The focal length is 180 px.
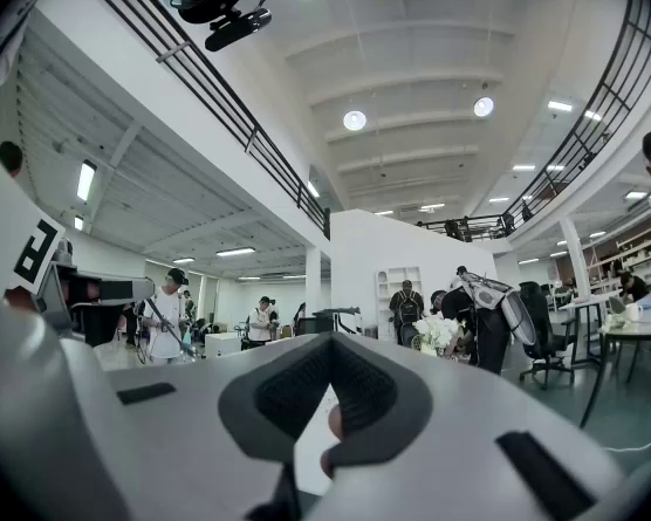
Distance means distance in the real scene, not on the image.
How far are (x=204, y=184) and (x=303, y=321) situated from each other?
234.8cm

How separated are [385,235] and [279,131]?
11.597 feet

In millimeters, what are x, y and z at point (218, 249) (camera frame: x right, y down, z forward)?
(-3138, -273, 4743)

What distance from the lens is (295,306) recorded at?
22.987 ft

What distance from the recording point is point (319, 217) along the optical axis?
4860 millimetres

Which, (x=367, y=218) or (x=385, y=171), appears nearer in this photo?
(x=367, y=218)

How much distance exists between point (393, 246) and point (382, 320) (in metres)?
1.782

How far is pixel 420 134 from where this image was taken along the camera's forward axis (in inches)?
186.61

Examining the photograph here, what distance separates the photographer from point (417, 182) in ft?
22.240

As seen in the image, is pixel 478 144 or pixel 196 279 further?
pixel 196 279

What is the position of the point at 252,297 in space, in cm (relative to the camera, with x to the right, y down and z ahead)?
(-330.4, 172.1, 767.0)

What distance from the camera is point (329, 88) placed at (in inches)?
138.08

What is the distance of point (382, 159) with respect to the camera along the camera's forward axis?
590.0 cm

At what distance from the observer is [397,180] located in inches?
271.06

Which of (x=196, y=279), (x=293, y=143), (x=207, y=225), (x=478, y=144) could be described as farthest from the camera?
(x=196, y=279)

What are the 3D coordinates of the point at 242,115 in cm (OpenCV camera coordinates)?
(-128.7, -219.1, 206.3)

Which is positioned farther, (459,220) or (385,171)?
(385,171)

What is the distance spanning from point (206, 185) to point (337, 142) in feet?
16.240

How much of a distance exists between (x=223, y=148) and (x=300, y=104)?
3557 mm

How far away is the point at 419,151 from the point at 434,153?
1.917 ft

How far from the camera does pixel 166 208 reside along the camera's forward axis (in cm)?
254.4

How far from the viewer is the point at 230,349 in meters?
4.154

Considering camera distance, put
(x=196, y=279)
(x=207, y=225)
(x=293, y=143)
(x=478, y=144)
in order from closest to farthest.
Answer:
1. (x=207, y=225)
2. (x=293, y=143)
3. (x=478, y=144)
4. (x=196, y=279)
